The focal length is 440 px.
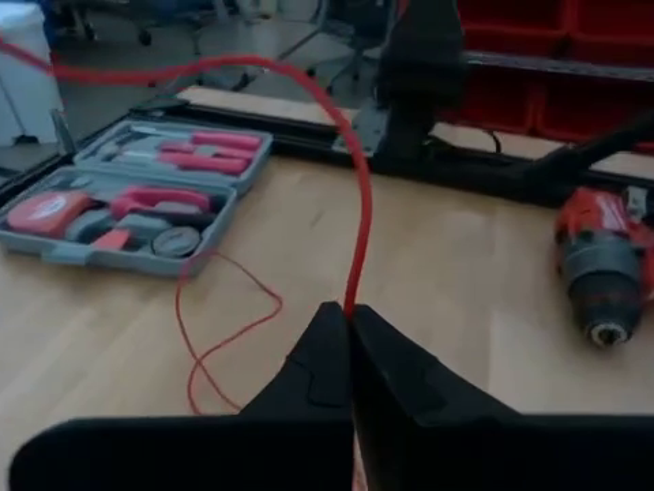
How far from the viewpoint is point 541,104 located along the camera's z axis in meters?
1.705

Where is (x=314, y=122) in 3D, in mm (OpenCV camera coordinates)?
(-19, -175, 627)

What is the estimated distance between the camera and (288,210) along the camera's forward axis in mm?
458

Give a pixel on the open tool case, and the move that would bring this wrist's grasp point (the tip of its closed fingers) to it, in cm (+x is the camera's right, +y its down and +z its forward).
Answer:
[132, 205], offset (-19.0, -5.8, 30.0)

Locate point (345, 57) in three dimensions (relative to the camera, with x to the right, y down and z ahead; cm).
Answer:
(14.3, -149.0, 352.1)

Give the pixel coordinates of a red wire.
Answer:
(365, 220)

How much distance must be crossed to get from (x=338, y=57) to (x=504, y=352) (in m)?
3.562

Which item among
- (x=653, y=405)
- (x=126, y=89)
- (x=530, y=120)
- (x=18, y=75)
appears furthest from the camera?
(x=126, y=89)

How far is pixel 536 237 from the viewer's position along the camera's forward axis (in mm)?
439

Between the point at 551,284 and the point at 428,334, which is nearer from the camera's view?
the point at 428,334

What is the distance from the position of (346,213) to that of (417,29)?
18.9 cm

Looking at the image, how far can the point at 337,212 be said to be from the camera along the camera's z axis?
460 mm

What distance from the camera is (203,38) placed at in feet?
11.085

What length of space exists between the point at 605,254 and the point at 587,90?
1662 millimetres

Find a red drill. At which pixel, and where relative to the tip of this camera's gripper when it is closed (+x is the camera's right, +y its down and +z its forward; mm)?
(621, 266), offset (212, -4, 222)

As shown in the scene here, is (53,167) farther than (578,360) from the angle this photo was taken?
Yes

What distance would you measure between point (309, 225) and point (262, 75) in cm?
315.1

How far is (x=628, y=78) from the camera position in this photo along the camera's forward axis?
1538 millimetres

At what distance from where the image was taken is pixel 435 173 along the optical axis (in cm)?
50.6

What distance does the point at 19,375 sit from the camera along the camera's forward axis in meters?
0.286
